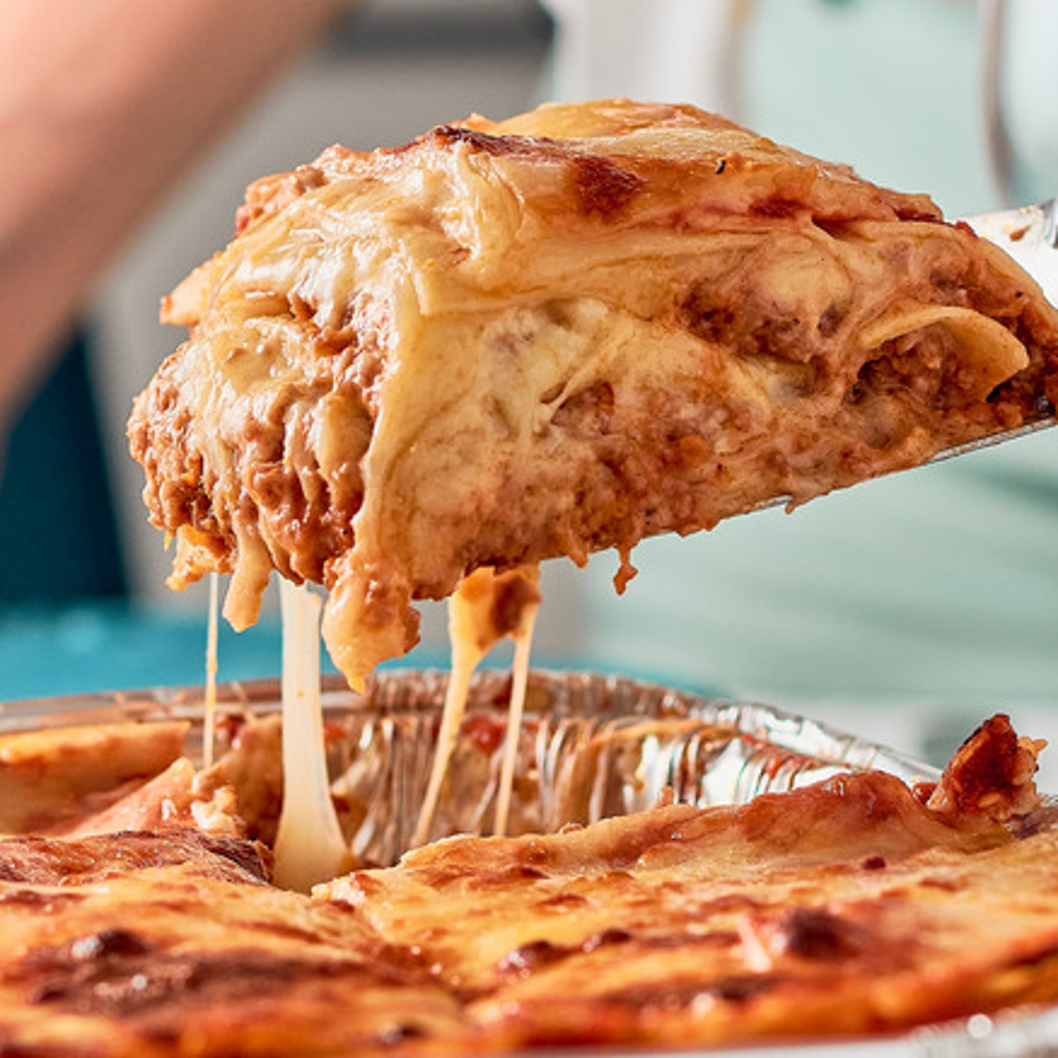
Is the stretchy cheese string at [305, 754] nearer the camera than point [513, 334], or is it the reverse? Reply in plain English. Point [513, 334], it seems.
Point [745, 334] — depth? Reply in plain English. The camera is 31.2 centimeters from point [745, 334].
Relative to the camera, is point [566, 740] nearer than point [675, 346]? no
